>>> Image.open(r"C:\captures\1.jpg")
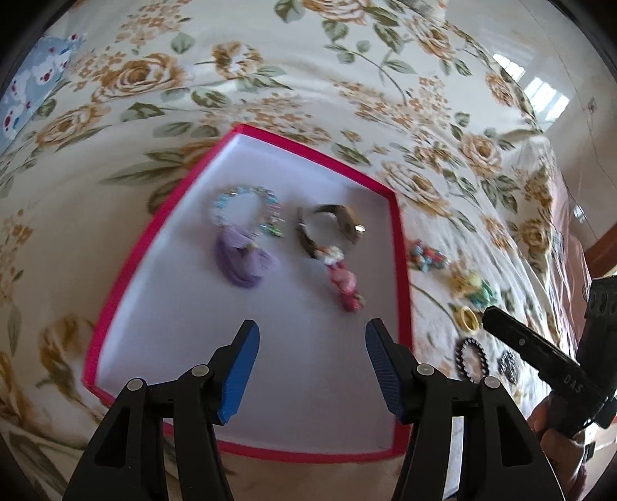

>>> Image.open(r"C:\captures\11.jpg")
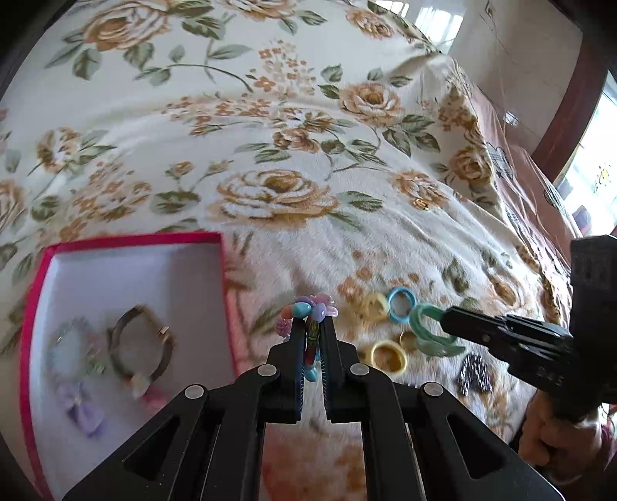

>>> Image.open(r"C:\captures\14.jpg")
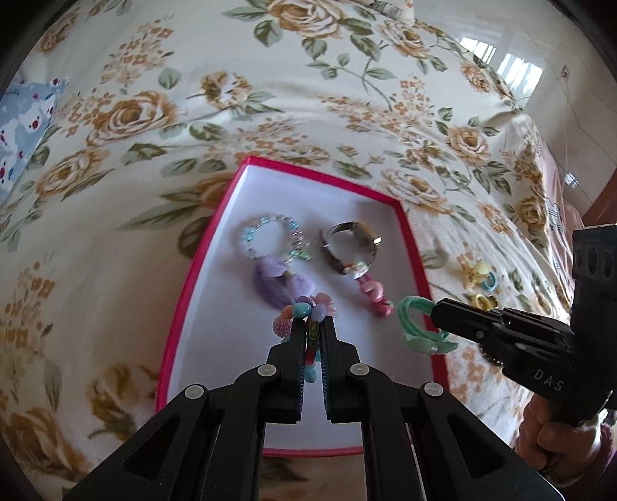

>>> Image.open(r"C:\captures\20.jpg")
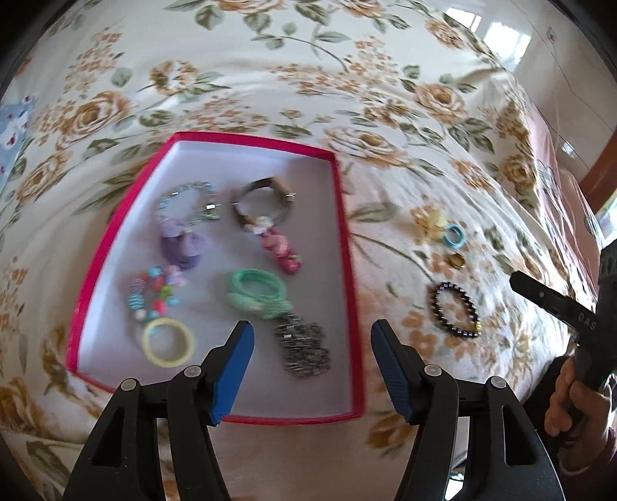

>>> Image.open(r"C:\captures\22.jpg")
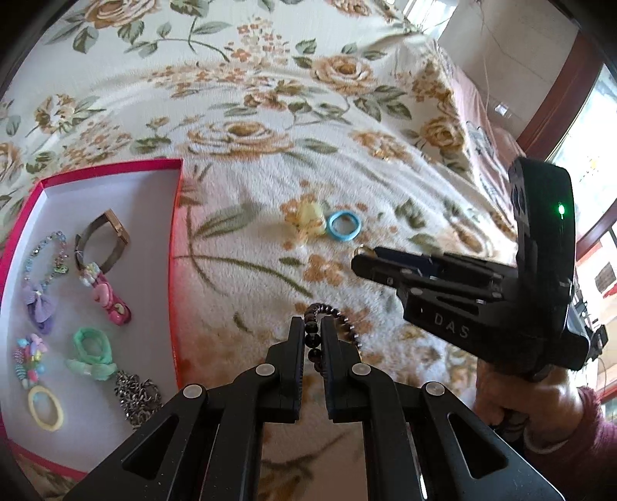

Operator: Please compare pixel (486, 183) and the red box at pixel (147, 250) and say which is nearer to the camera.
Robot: red box at pixel (147, 250)
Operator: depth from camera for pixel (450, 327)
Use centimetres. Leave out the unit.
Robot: 10.3
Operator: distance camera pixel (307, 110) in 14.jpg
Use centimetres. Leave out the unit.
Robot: 42.3
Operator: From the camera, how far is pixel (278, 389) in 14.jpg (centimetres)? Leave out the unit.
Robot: 7.4
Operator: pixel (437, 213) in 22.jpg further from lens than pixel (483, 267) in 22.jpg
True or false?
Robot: true
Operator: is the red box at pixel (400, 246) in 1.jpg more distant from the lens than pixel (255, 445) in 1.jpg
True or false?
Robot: true
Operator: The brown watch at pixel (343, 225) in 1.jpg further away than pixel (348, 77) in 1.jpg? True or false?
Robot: false
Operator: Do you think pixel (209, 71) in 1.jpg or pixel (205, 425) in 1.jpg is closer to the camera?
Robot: pixel (205, 425) in 1.jpg
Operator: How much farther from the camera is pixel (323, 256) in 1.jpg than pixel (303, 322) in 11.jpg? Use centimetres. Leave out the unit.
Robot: 8.2
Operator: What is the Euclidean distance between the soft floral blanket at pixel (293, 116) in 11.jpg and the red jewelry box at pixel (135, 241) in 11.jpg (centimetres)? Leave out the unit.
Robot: 38.5
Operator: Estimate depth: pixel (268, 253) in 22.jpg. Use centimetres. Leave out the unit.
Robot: 20.7
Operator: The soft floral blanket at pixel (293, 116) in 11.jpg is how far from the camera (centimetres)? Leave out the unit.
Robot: 41.3
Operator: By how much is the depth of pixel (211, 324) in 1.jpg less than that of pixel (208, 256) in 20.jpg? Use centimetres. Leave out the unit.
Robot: 4.3
